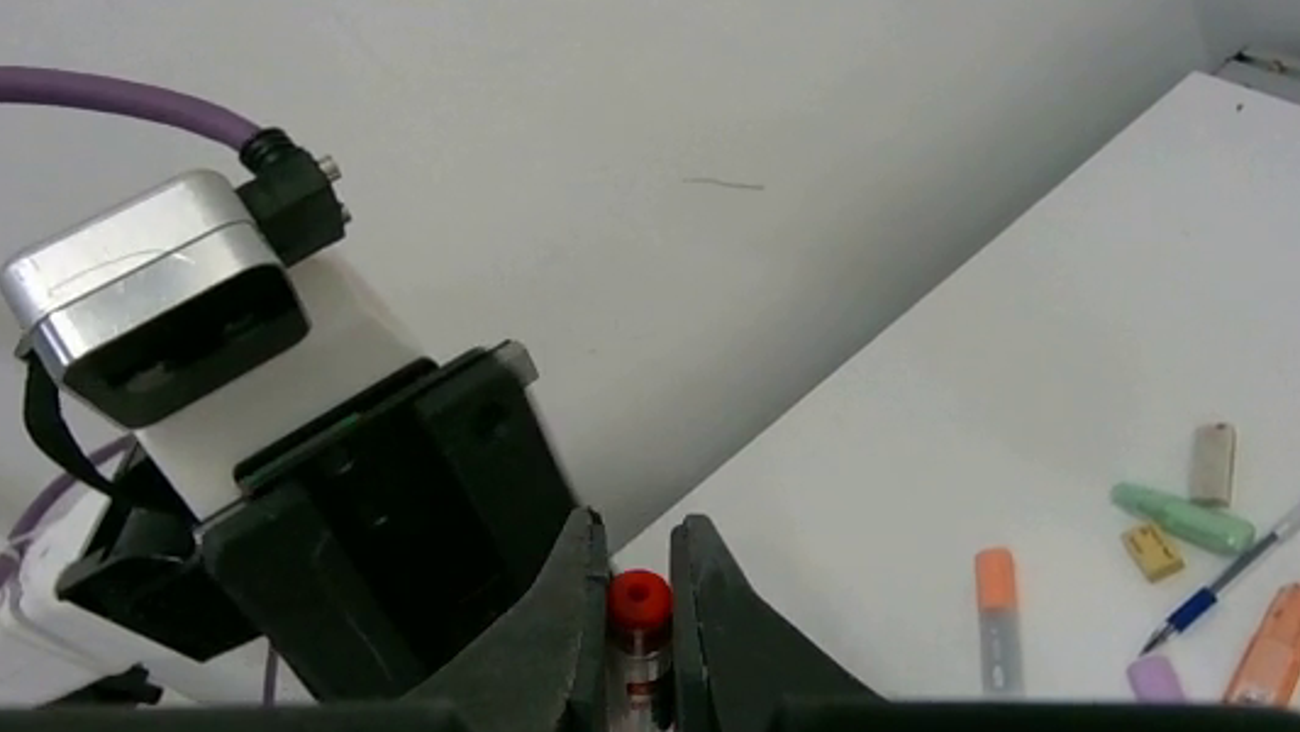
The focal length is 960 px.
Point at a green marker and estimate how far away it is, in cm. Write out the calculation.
Location: (1225, 535)
Opposite edges: (1110, 495), (1251, 542)
Span in the image = √((1251 - 1110)² + (542 - 495)²) = 149 px
True span ≈ 8.7 cm
Distance from the camera = focal length × true span / span in the image = 960 × 8.7 / 149 = 56.1 cm
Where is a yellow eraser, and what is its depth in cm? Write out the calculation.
Location: (1157, 555)
Opposite edges: (1129, 529), (1172, 572)
Span in the image = √((1172 - 1129)² + (572 - 529)²) = 61 px
True span ≈ 3.5 cm
Distance from the camera = focal length × true span / span in the image = 960 × 3.5 / 61 = 55.1 cm
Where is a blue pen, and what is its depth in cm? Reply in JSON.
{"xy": [1296, 518], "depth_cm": 54.3}
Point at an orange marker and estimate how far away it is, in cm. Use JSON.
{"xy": [1269, 669], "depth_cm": 49.8}
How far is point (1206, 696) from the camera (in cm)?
52.0
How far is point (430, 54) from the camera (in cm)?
68.5
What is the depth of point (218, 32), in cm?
63.4
